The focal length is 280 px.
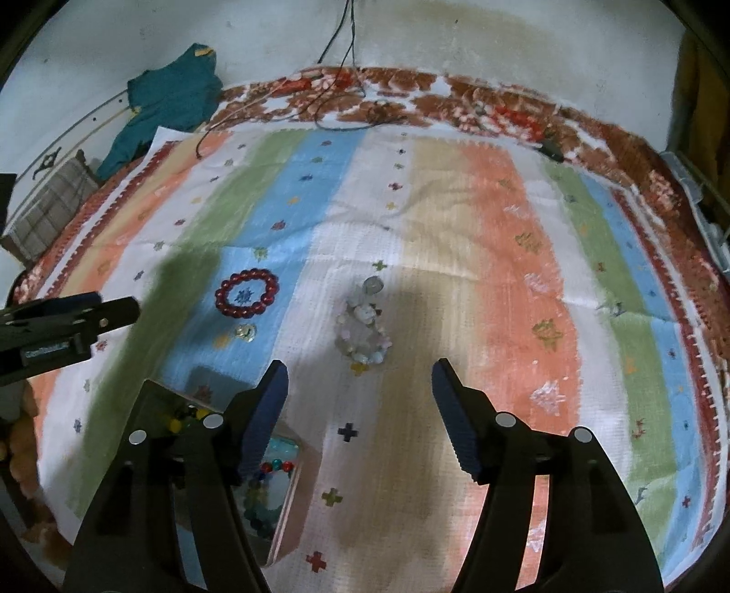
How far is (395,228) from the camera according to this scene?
1.085 feet

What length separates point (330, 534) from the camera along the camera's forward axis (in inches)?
6.00

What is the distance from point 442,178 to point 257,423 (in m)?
0.430

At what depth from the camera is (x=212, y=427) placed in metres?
0.070

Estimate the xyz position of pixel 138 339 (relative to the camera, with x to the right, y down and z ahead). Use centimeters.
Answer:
(-26.3, 4.8, 24.7)

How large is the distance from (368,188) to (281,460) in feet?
1.181

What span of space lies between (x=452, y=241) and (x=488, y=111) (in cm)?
53.5

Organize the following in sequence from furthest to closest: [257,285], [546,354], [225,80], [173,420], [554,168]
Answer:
[225,80], [554,168], [257,285], [546,354], [173,420]

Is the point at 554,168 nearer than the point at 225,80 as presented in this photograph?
Yes

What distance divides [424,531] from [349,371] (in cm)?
15.2

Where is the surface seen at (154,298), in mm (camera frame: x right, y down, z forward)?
(-263, 1, 281)

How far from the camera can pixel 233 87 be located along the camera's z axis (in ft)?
2.312

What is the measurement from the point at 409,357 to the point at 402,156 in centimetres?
36.9

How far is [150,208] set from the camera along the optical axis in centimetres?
40.2

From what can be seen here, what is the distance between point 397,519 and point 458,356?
151 millimetres

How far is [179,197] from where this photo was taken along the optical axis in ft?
1.345

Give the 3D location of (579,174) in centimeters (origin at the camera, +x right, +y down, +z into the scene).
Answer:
(49.7, -28.7, 45.9)

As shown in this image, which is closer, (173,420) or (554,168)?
(173,420)

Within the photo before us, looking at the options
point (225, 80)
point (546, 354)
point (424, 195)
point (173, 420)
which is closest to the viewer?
point (173, 420)

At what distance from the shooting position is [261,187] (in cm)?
40.7

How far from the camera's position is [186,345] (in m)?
0.250

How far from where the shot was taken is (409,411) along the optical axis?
8.42 inches

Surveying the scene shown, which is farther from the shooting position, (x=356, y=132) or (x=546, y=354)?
(x=356, y=132)
